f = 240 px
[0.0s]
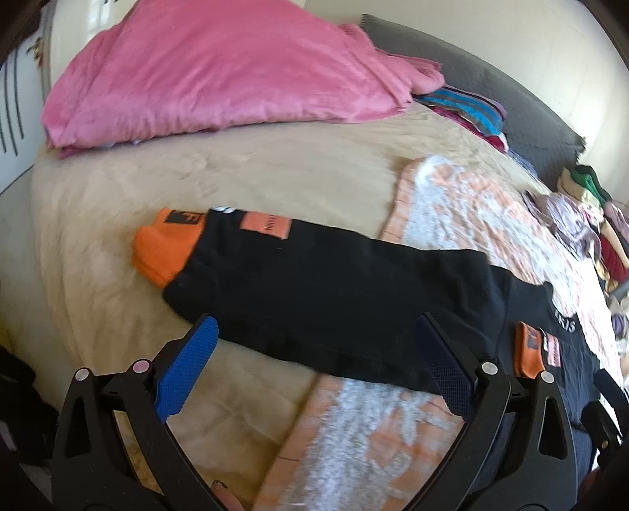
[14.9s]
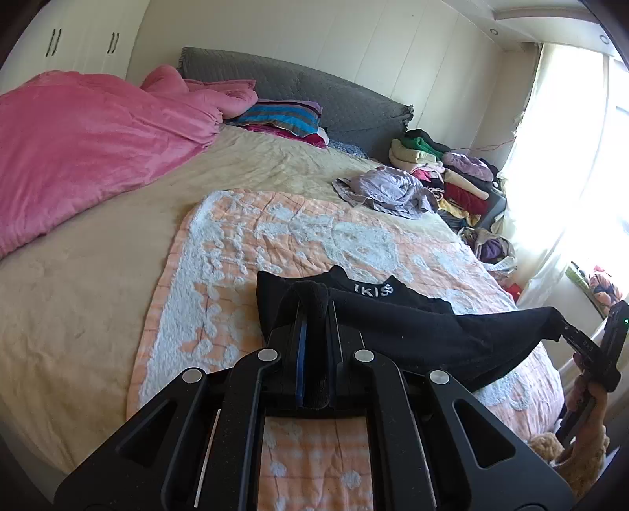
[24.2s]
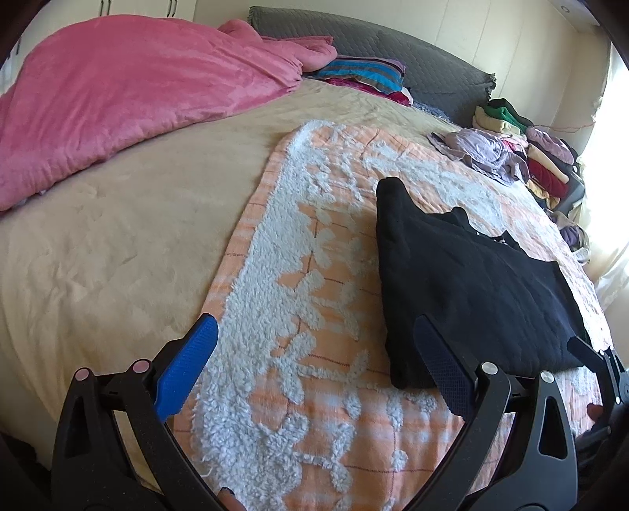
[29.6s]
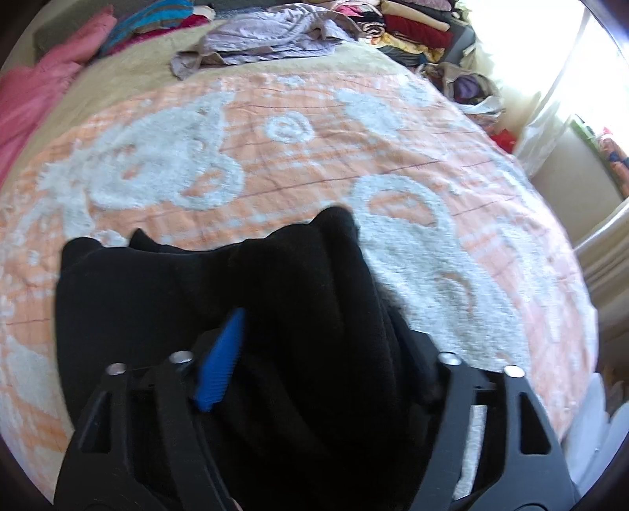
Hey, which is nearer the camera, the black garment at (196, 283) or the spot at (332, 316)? It looks like the spot at (332, 316) is nearer.
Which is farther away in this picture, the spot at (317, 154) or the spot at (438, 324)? The spot at (317, 154) is deeper.
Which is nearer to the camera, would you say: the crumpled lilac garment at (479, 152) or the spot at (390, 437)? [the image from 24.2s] the spot at (390, 437)
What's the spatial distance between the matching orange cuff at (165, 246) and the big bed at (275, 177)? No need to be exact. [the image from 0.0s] roughly 17 cm
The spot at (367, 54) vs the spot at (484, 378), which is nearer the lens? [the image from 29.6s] The spot at (484, 378) is in front.
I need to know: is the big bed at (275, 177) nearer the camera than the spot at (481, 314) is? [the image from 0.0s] No.
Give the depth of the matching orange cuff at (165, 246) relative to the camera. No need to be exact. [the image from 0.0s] It's roughly 16 cm from the lens.
